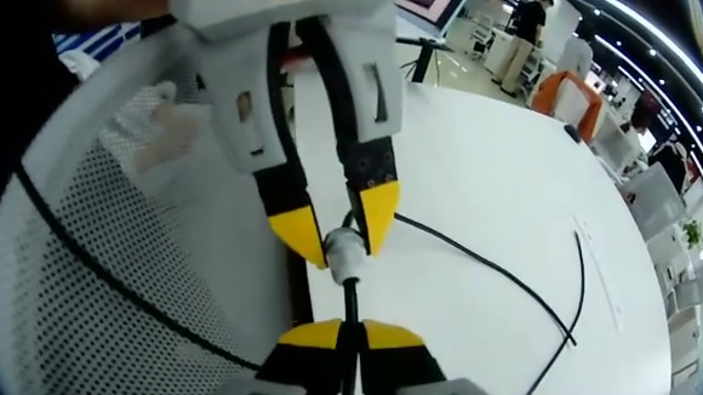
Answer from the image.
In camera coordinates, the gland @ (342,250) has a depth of 12.6 cm.
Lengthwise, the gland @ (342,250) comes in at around 2.8 cm.
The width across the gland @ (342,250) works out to 2.0 cm.
